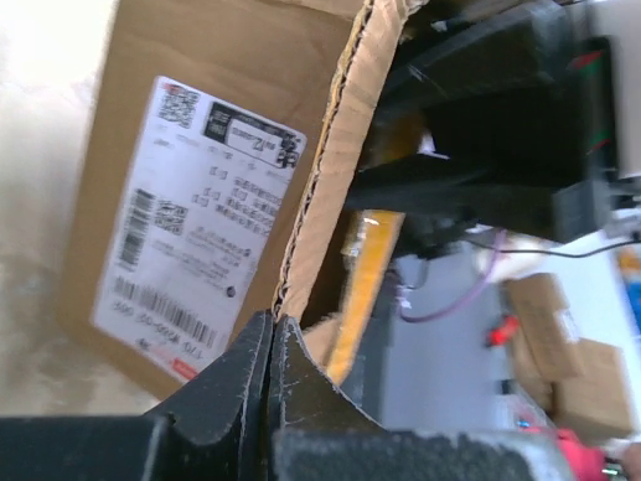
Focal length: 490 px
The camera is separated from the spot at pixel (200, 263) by 19.2 cm.
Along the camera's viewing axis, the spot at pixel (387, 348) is 62.1 cm out.
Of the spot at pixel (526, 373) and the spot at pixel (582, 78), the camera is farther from the spot at pixel (526, 373).
